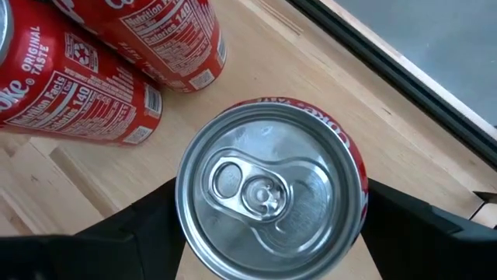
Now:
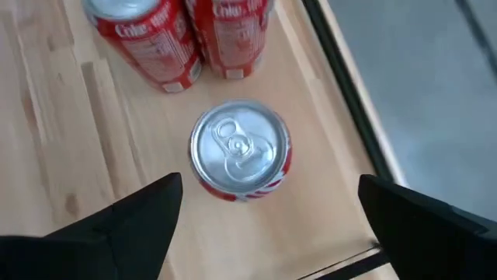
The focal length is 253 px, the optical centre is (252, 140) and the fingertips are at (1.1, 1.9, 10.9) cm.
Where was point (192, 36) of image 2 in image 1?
[119, 59]
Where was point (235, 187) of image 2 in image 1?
[292, 270]
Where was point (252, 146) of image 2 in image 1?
[286, 185]
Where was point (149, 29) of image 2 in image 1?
[29, 82]
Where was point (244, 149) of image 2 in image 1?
[275, 198]
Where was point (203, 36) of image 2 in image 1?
[129, 53]
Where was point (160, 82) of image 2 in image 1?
[115, 139]
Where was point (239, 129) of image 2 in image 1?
[248, 167]
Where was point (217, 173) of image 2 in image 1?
[249, 256]
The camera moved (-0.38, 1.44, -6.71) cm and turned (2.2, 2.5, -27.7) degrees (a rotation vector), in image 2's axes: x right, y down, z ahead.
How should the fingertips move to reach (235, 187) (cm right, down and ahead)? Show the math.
Same point in image 1: (292, 270)
Lens distortion: small
With the camera's turn undone = (292, 270) rotated by (-2.2, -2.5, 27.7) degrees = (213, 283)
Parallax in y = 283 − 187 = 96 px
Pixels from centre = 283 − 140 = 143 px
Depth = (focal length × move down − pixels from centre × move ahead) / parallax = (253 × 1.44 − 143 × (-6.71)) / 96 = (364.32 − (-959.53)) / 96 = 1323.85 / 96 = 13.8 cm
Right of the camera = (x − centre x) × depth / focal length = (235 − 252) × 13.8 / 253 = -0.9 cm
Down from the camera = (y − centre y) × depth / focal length = (187 − 140) × 13.8 / 253 = 2.6 cm
From the fingertips = (right, down, depth) − fingertips = (-0.9, 2.6, 13.8) − (1.1, 1.9, 10.9) = (-2.0, 0.7, 2.9) cm
Between the fingers? no
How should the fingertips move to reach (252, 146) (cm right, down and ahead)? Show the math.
Same point in image 1: (286, 185)
Lens distortion: small
With the camera's turn undone = (286, 185) rotated by (-2.2, -2.5, 27.7) degrees = (248, 203)
Parallax in y = 203 − 146 = 57 px
Pixels from centre = 203 − 140 = 63 px
Depth = (focal length × move down − pixels from centre × move ahead) / parallax = (253 × 1.44 − 63 × (-6.71)) / 57 = (364.32 − (-422.73)) / 57 = 787.05 / 57 = 13.8 cm
Right of the camera = (x − centre x) × depth / focal length = (252 − 252) × 13.8 / 253 = 0.0 cm
Down from the camera = (y − centre y) × depth / focal length = (146 − 140) × 13.8 / 253 = 0.3 cm
From the fingertips = (right, down, depth) − fingertips = (0.0, 0.3, 13.8) − (1.1, 1.9, 10.9) = (-1.1, -1.6, 2.9) cm
Between the fingers? no
